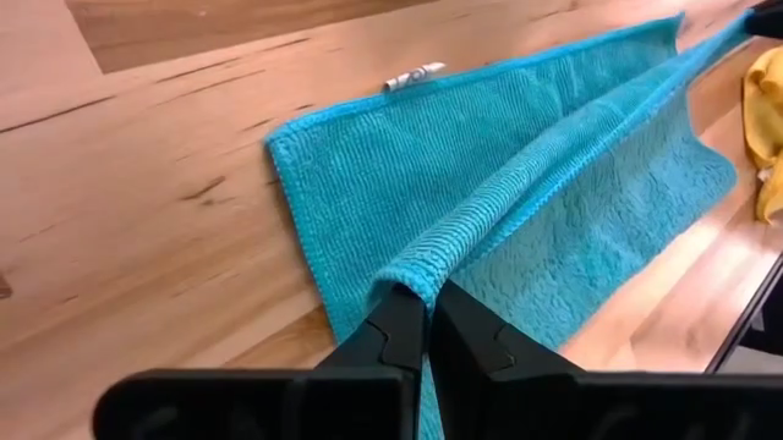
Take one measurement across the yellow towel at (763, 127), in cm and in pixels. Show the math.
Real size ≈ 15.6 cm
Opposite edges: (763, 54), (763, 220)
Size in the image = 220 − 54 = 166 px
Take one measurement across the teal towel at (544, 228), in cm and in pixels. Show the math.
Real size ≈ 15.0 cm
Opposite edges: (500, 63), (572, 332)
Size in the image = √((572 − 500)² + (332 − 63)²) = 278 px
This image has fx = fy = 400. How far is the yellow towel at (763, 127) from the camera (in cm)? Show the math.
Depth = focal length × real size ÷ size in the image = 400 × 15.6 ÷ 166 = 37.6 cm
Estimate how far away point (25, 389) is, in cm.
10.3
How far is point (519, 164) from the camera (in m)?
0.173
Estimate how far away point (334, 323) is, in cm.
14.8
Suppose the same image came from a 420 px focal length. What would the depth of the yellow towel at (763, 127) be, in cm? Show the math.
Depth = focal length × real size ÷ size in the image = 420 × 15.6 ÷ 166 = 39.5 cm
